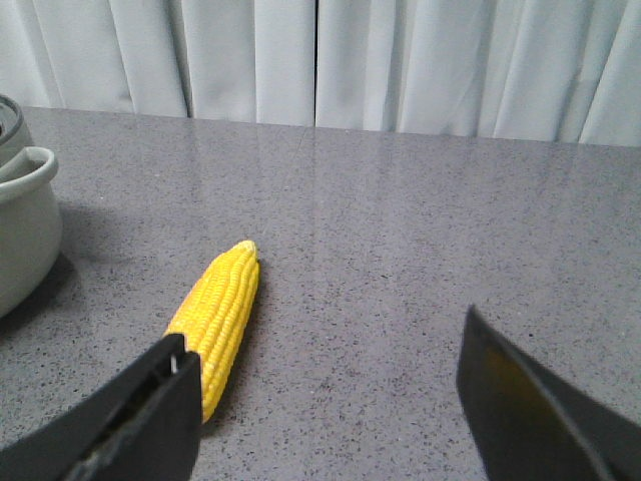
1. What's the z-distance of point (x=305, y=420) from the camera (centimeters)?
Point (x=305, y=420) sits about 31.7cm away.
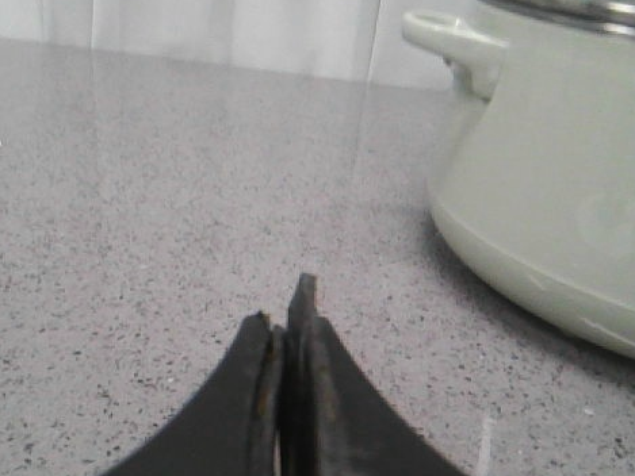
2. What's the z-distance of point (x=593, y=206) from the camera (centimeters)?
Point (x=593, y=206) sits about 26.2cm away.
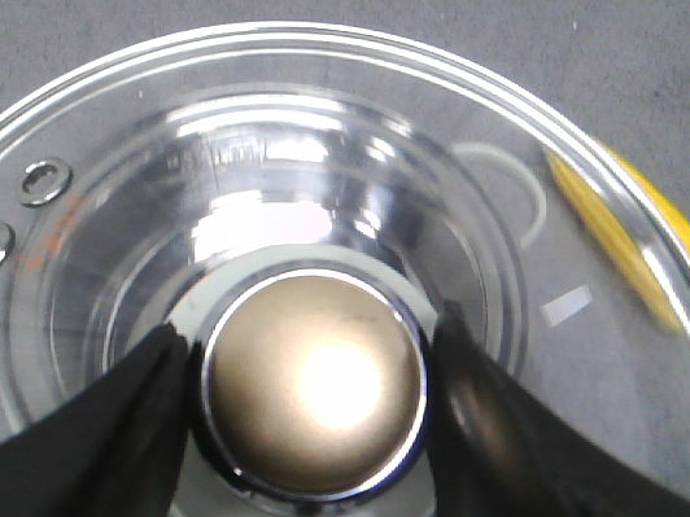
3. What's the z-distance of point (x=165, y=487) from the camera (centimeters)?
Point (x=165, y=487) sits about 10.5cm away.
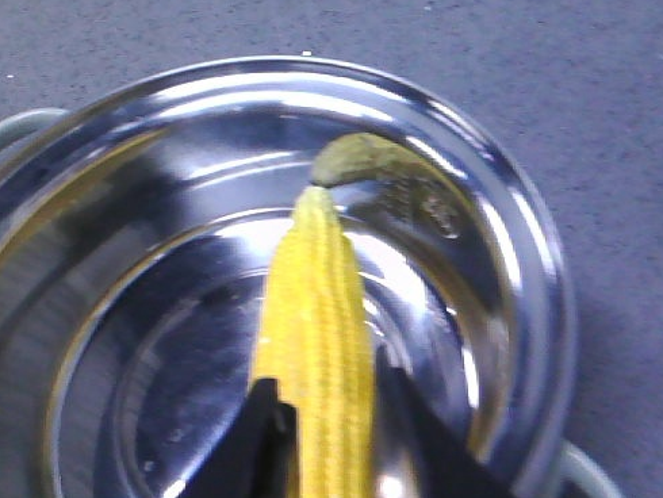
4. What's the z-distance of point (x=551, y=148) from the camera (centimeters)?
Point (x=551, y=148) sits about 40.8cm away.
